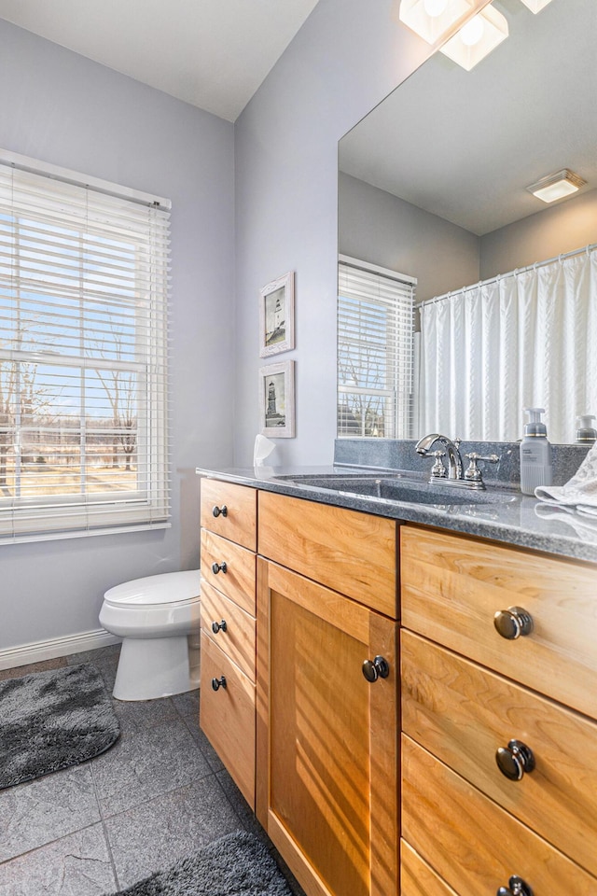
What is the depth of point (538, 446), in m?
1.052
